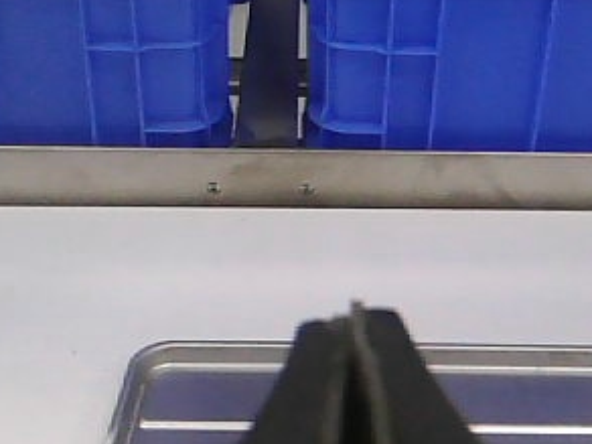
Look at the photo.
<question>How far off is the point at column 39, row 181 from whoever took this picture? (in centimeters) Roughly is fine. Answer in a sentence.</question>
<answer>The point at column 39, row 181 is at a depth of 61 cm.</answer>
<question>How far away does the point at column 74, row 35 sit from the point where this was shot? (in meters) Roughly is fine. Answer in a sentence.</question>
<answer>Measured from the camera, the point at column 74, row 35 is 0.57 m away.</answer>
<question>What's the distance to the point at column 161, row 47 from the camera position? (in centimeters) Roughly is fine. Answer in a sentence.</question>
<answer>In camera coordinates, the point at column 161, row 47 has a depth of 57 cm.</answer>
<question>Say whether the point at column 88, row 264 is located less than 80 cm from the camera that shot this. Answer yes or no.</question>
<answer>yes</answer>
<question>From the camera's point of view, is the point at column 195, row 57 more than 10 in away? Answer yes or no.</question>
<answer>yes</answer>
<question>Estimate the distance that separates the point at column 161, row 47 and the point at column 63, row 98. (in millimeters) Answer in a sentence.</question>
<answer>From the point at column 161, row 47 to the point at column 63, row 98 it is 70 mm.</answer>
